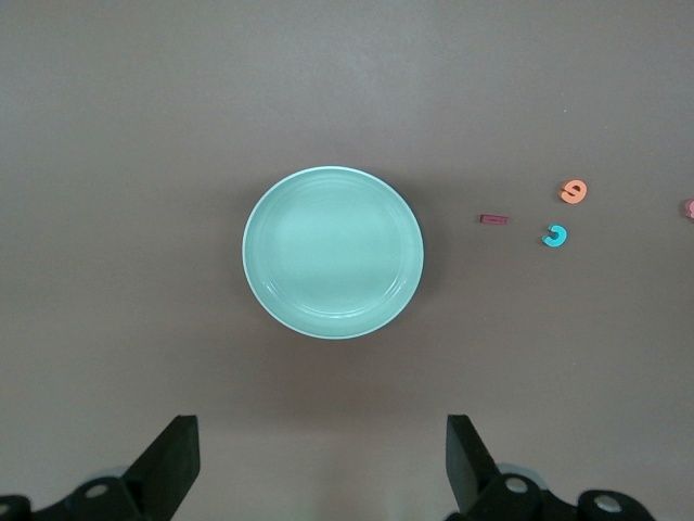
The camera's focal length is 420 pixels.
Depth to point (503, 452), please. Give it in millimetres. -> ~566 millimetres
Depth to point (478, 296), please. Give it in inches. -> ~19.6 inches
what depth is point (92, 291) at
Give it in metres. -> ~0.501 metres
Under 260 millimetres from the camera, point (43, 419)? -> no
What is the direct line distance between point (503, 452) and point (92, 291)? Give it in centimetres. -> ~56.7 centimetres
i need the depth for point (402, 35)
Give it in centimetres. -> ~41.1 centimetres
